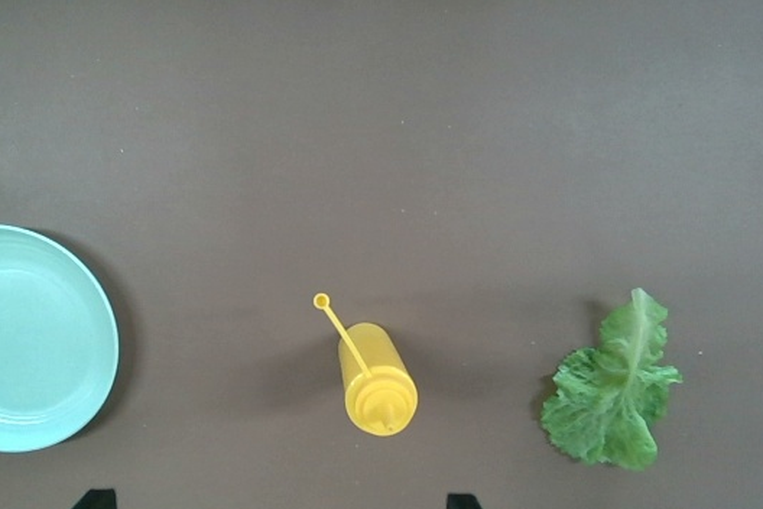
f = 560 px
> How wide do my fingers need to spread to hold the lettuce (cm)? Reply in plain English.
The lettuce: about 10.2 cm.
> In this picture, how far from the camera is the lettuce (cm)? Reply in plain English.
Somewhere near 49.1 cm.
